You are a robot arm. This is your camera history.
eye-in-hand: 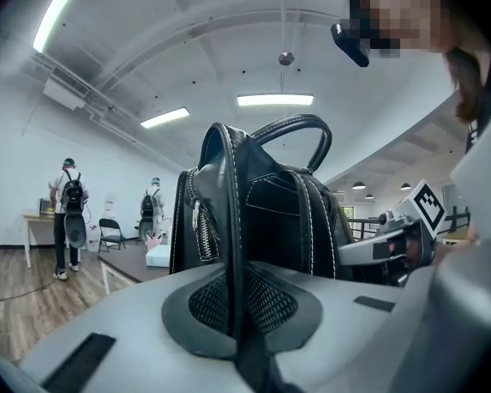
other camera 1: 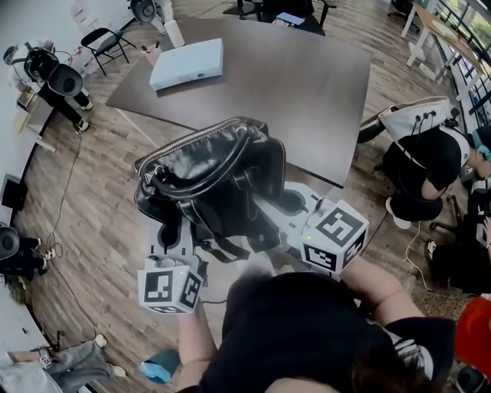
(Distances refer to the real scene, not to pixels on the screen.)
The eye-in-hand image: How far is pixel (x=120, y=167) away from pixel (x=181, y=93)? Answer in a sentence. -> It's about 266 cm.
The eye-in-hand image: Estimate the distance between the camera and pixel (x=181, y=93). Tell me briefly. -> 236 cm from the camera.
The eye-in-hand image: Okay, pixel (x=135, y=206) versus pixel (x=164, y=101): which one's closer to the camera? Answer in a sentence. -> Pixel (x=164, y=101) is nearer the lens.
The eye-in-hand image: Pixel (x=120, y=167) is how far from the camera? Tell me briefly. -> 272 cm or so.
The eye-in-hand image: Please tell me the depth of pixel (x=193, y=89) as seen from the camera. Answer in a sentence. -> I'd say 229 cm.
